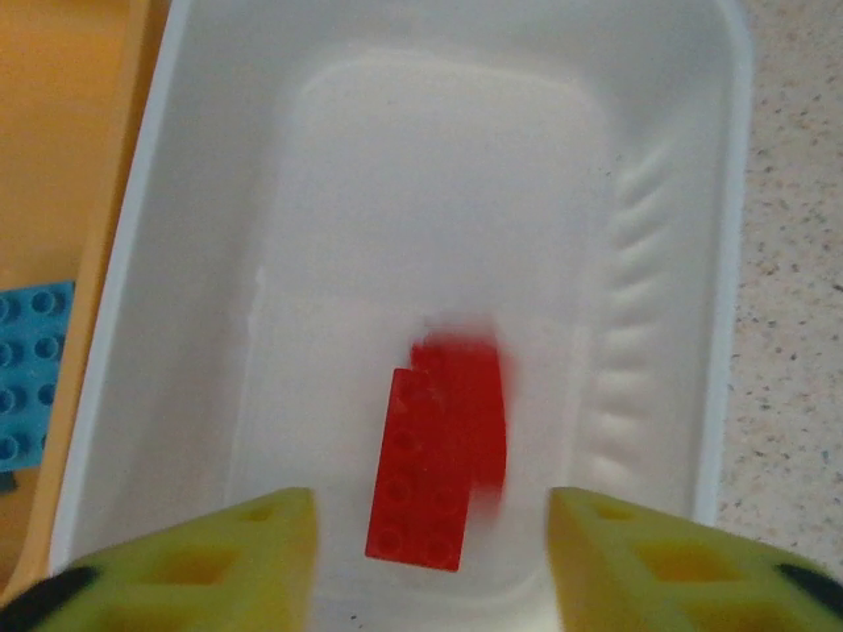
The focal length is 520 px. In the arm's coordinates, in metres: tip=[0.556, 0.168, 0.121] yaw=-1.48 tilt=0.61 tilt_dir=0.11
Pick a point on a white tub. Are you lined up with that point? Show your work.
White tub: at (659, 158)
Going straight down, the gripper lands at: (434, 462)
Offset right in the image ≈ 0.077 m
Offset up in the image ≈ 0.100 m
Image right, in the arm's axes = (cos(yaw), sin(yaw)) = (cos(-1.48), sin(-1.48)) = (0.091, -0.996)
Image up, in the arm's axes = (-sin(yaw), cos(yaw)) = (0.996, 0.091)
Move = offset right × image right + offset up × image up = 0.077 × (0.091, -0.996) + 0.100 × (0.996, 0.091) = (0.107, -0.068) m
Target = tip + move = (0.556, 0.168) + (0.107, -0.068) = (0.663, 0.100) m
Length of the move = √(0.107² + (-0.068)²) = 0.127 m
Lined up (within 0.02 m)? 0.127 ≥ 0.02, so no
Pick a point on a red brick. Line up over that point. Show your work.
Red brick: at (464, 402)
Going straight down, the gripper lands at: (434, 462)
Offset right in the image ≈ 0.011 m
Offset up in the image ≈ 0.019 m
Image right, in the arm's axes = (cos(yaw), sin(yaw)) = (cos(-1.48), sin(-1.48)) = (0.091, -0.996)
Image up, in the arm's axes = (-sin(yaw), cos(yaw)) = (0.996, 0.091)
Move = offset right × image right + offset up × image up = 0.011 × (0.091, -0.996) + 0.019 × (0.996, 0.091) = (0.020, -0.009) m
Target = tip + move = (0.556, 0.168) + (0.020, -0.009) = (0.576, 0.159) m
Length of the move = √(0.020² + (-0.009)²) = 0.022 m
Lined up to begin with (within 0.02 m)? 0.022 ≥ 0.02, so no
